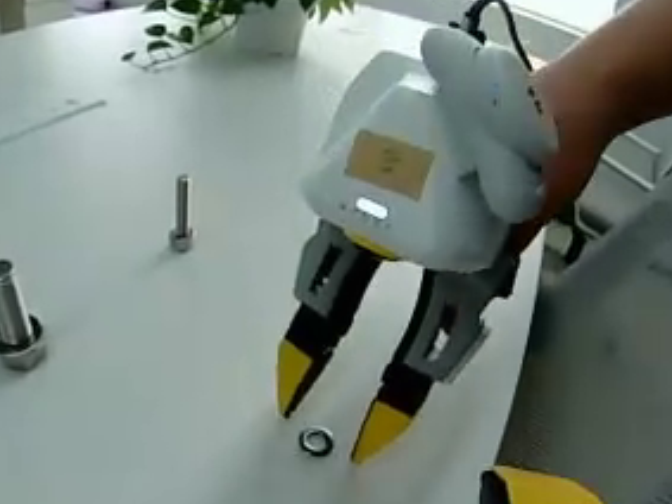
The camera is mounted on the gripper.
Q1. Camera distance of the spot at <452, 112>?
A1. 5.4 in or so.

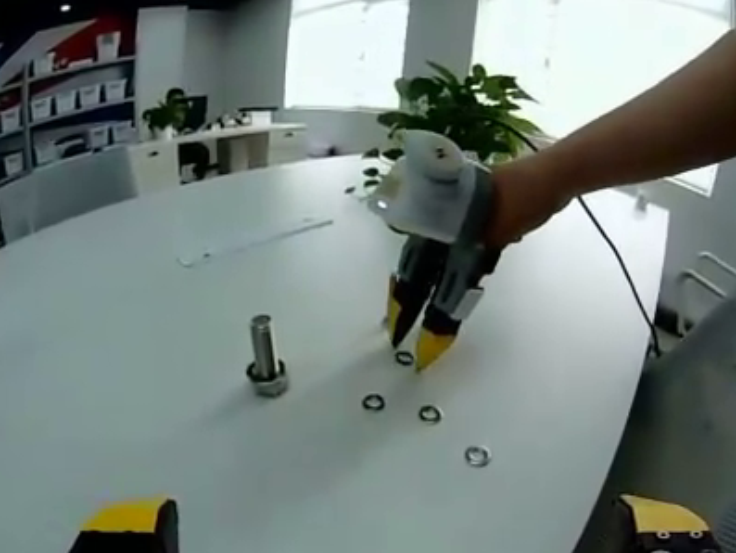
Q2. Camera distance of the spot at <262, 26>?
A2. 155.5 in or so.

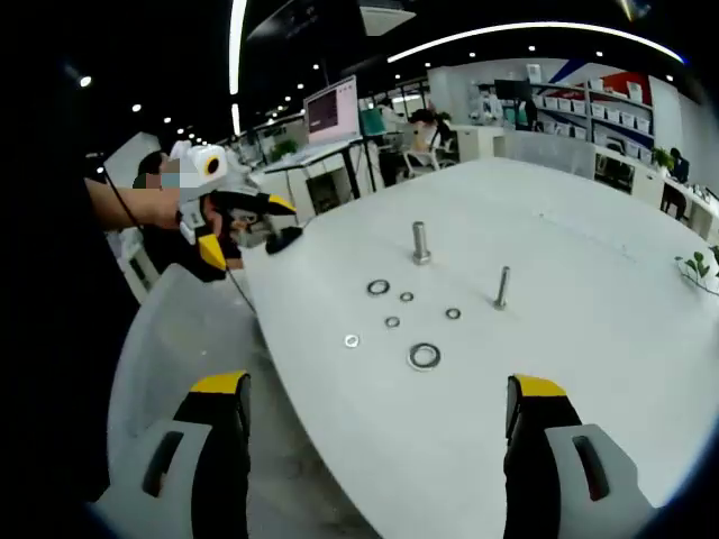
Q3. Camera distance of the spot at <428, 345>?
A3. 9.8 in or so.

